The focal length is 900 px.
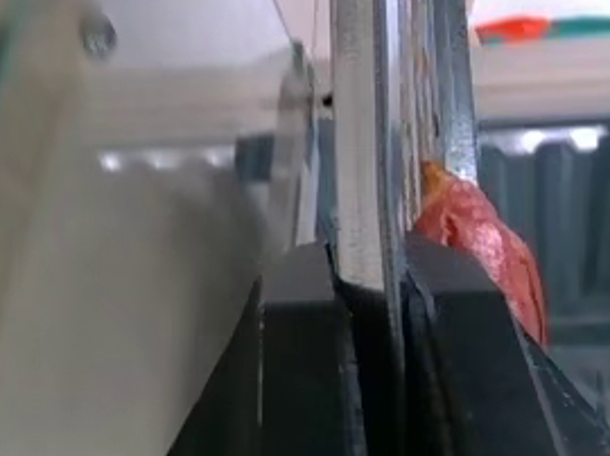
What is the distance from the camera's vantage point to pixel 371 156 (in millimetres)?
77

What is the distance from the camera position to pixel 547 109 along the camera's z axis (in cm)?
27.2

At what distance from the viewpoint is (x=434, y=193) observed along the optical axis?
4.65 inches

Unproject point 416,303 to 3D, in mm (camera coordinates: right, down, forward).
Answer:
(9, 6, 74)

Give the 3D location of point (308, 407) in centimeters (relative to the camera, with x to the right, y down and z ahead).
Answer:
(0.0, 1.3, 6.4)

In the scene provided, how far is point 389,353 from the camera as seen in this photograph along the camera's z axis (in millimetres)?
73

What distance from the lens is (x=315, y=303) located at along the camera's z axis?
73 millimetres

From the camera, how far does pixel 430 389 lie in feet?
0.220

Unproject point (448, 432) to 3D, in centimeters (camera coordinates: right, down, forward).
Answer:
(1.0, 1.4, 6.4)

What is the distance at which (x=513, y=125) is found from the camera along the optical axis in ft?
0.912

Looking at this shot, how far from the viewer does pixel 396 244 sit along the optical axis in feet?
0.252

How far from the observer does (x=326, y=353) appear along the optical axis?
68mm
